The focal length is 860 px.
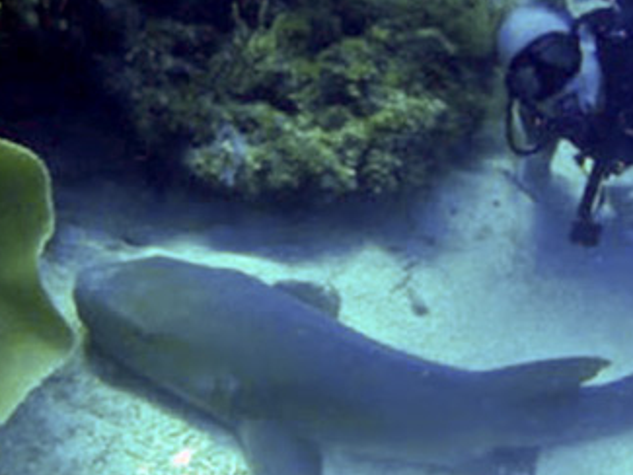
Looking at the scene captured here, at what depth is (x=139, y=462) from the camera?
4059mm

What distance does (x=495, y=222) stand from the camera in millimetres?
6316

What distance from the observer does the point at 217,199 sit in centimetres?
566

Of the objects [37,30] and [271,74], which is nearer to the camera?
[37,30]

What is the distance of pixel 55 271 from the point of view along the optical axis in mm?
4631

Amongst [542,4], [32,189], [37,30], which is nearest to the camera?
[32,189]

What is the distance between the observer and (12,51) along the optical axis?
14.5 feet

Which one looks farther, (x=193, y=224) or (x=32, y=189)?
(x=193, y=224)

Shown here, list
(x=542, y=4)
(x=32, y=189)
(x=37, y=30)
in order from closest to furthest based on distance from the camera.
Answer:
(x=32, y=189), (x=37, y=30), (x=542, y=4)

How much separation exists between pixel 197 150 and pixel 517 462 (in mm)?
2659

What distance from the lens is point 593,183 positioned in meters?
5.36

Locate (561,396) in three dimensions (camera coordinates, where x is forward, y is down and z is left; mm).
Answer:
(4712, 893, -1375)

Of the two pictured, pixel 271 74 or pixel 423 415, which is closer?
pixel 423 415

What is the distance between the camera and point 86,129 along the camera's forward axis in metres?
5.66

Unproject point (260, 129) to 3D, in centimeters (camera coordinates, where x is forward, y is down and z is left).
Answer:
(542, -68, 35)

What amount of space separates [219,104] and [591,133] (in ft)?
7.66

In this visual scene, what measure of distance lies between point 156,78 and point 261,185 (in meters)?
0.91

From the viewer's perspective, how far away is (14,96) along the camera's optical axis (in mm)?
5211

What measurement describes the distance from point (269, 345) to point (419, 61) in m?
2.58

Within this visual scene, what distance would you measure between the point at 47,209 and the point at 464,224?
371 cm

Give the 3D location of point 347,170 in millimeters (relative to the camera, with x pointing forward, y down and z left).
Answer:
(5428, -426, -201)

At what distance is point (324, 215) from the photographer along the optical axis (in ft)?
19.3

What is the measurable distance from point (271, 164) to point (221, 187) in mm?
365
